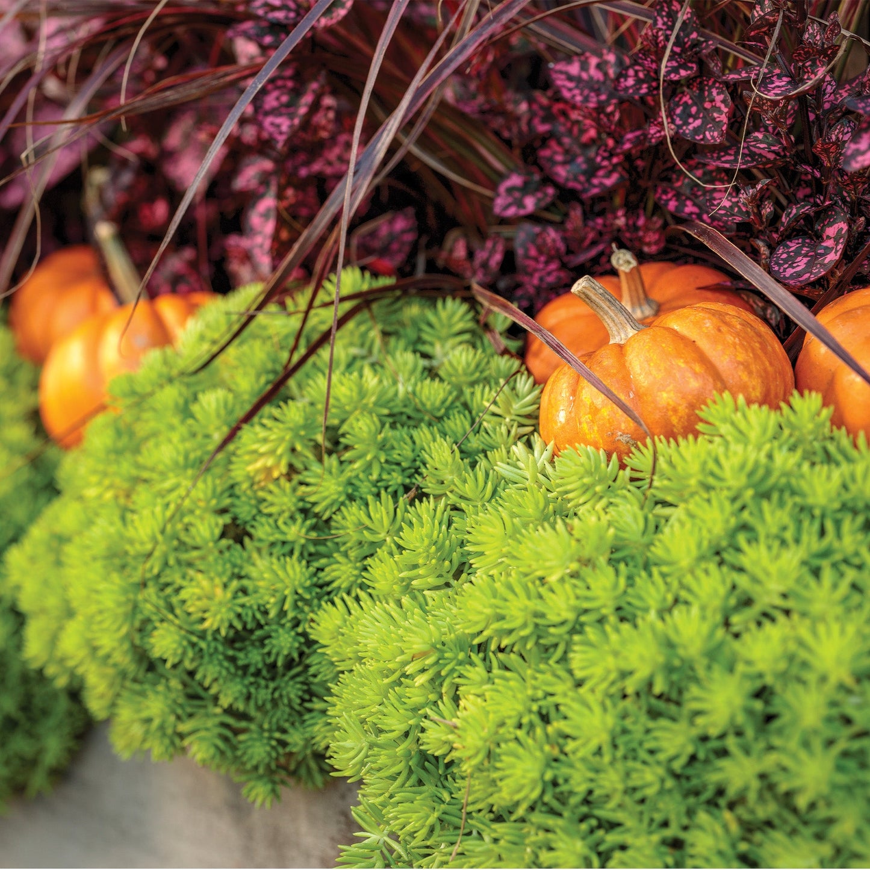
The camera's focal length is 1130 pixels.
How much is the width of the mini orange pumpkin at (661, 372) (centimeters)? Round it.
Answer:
8cm wide.
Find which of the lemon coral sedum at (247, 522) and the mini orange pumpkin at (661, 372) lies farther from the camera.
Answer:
I'd go with the lemon coral sedum.
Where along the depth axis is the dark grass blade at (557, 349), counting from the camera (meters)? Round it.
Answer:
I'd say 0.38m.
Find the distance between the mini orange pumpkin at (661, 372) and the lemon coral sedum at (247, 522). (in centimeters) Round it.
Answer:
~18cm
